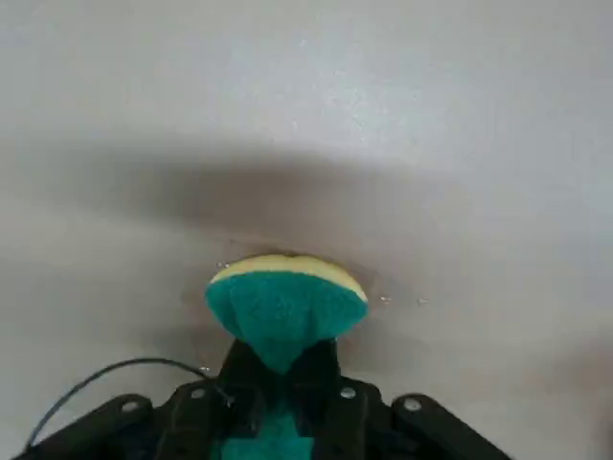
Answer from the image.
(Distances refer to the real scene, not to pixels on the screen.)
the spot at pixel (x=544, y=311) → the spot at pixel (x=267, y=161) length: 15.4 centimeters
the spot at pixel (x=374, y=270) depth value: 17.4 centimeters
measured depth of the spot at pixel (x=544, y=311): 18.3 centimeters
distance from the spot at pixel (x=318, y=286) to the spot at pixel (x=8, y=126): 14.6 centimeters
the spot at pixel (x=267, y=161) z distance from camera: 16.1 centimeters
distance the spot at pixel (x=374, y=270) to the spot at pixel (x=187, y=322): 9.2 centimeters
